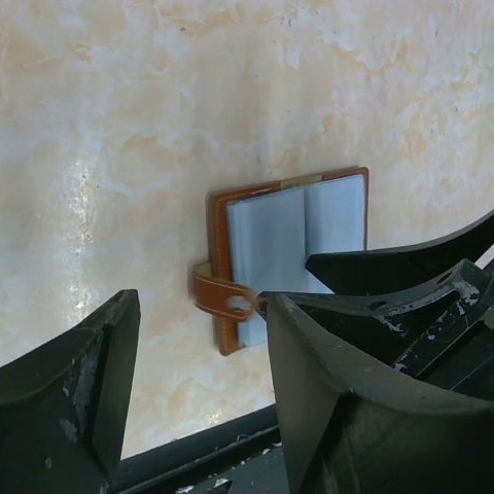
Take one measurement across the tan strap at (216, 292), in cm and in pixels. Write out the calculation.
True size ≈ 3.9 cm
Edges: (194, 278), (251, 316)
Size in pixels = √((251 - 194)² + (316 - 278)²) = 69 px
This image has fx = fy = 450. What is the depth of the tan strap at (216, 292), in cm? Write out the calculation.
Depth = focal length × true size / size in pixels = 450 × 3.9 / 69 = 25.4 cm
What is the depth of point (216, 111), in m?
0.26
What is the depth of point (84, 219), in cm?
21.7
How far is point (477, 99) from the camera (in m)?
0.46
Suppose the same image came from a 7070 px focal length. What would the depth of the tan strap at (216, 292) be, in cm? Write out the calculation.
Depth = focal length × true size / size in pixels = 7070 × 3.9 / 69 = 399.6 cm
